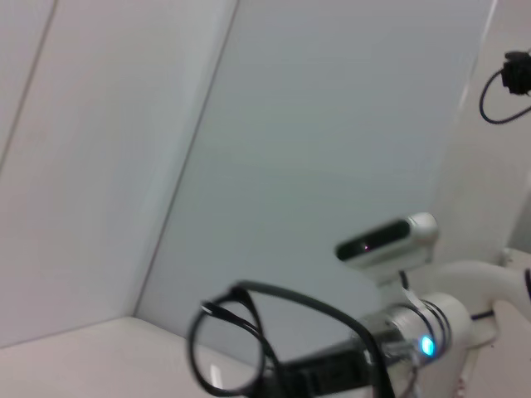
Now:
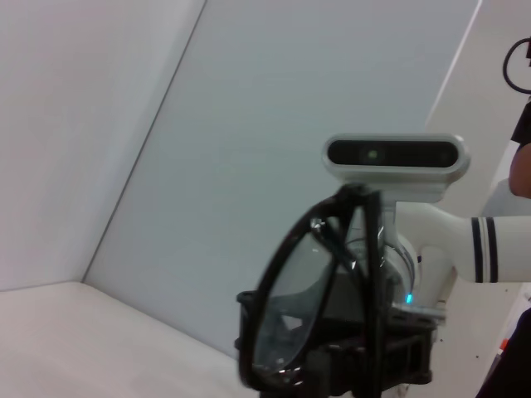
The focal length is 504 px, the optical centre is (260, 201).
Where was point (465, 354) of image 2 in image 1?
[520, 357]
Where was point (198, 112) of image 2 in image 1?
[228, 144]
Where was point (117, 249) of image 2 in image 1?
[163, 281]
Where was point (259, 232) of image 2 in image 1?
[297, 254]
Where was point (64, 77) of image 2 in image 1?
[104, 129]
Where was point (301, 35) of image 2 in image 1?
[320, 61]
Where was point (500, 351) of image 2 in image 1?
out of view
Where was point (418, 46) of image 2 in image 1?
[436, 61]
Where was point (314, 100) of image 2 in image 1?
[338, 123]
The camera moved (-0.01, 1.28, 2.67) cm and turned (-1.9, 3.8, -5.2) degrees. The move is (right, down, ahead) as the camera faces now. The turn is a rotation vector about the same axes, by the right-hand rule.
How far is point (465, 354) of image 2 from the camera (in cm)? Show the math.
Match in image 1: (520, 357)
Lens distortion: small
Without the rotation = (520, 357) rotated by (1.9, -3.8, 5.2) degrees = (463, 355)
Shift in x = 463 - 465 = -2 px, too small to triangulate
Depth ~ 175.3 cm
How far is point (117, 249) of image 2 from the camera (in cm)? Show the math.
Match in image 1: (163, 281)
Lens distortion: small
Without the rotation = (163, 281) rotated by (1.9, -3.8, 5.2) degrees = (122, 254)
Shift in x = 122 - 117 = 5 px, too small to triangulate
Depth ~ 79.2 cm
